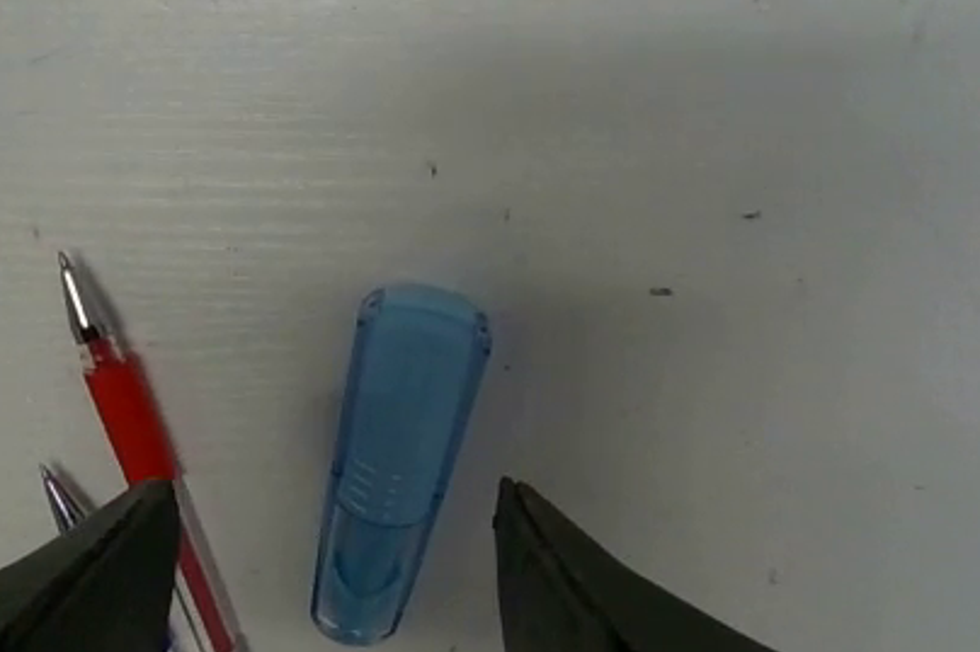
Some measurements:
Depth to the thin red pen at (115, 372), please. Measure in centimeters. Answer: 19.8
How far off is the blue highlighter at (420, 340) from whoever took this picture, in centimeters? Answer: 18.5
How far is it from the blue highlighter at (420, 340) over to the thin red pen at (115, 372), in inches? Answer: 2.5
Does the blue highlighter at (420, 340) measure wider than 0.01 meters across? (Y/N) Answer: Y.
